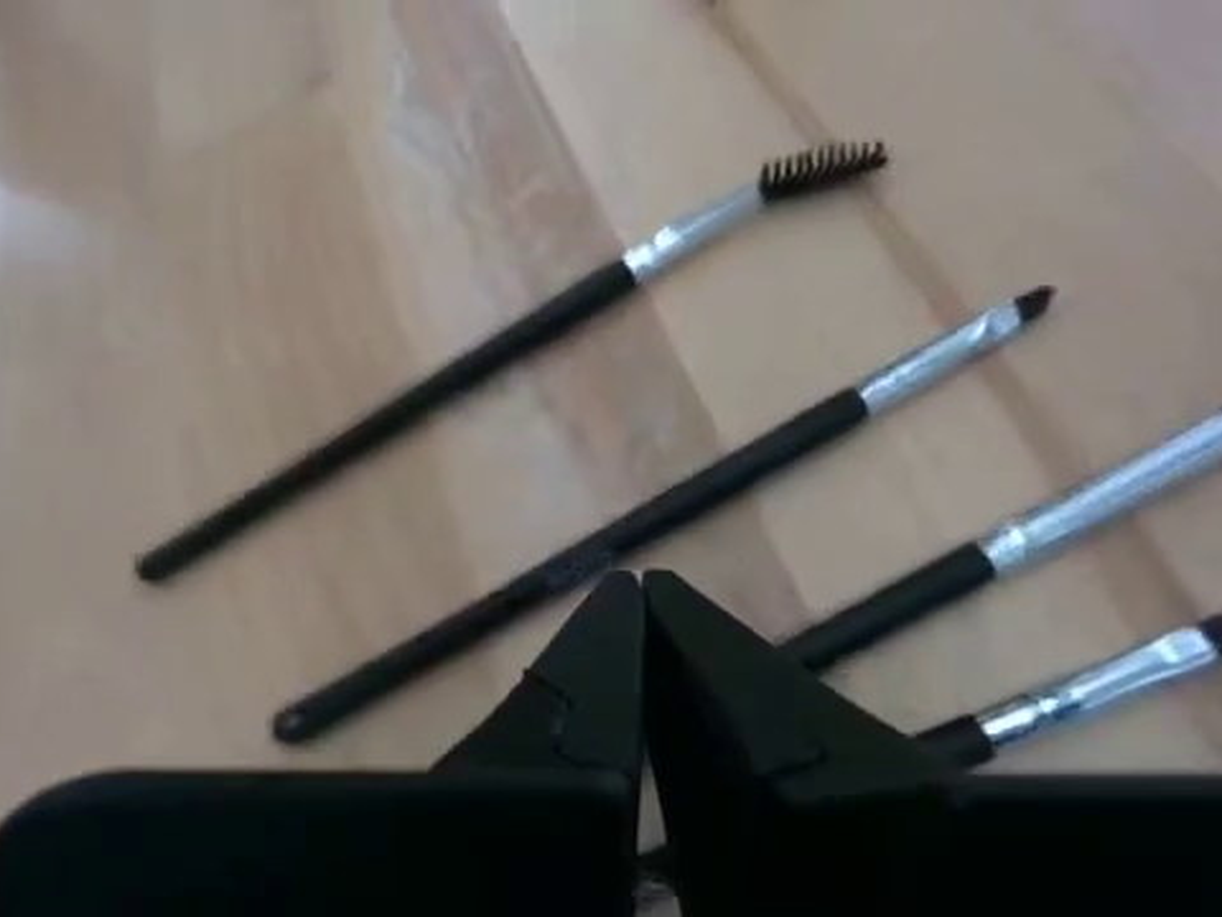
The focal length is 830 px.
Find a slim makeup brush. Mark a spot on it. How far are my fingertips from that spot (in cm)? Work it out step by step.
Where the fingertips would meet: pixel (632, 602), depth ≈ 10.9 cm
Slim makeup brush: pixel (823, 166), depth ≈ 15.4 cm
Forward = object depth - fingertip depth = 15.4 - 10.9 = 4.5 cm
Right of the fingertips ≈ 4.0 cm
Down from the fingertips ≈ -7.4 cm
Straight-line distance = sqrt(forward^2 + right^2 + down^2) = sqrt(4.5^2 + 4.0^2 + (-7.4)^2) = 9.5 cm
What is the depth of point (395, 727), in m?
0.12
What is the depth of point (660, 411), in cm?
14.0
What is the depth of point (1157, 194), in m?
0.14
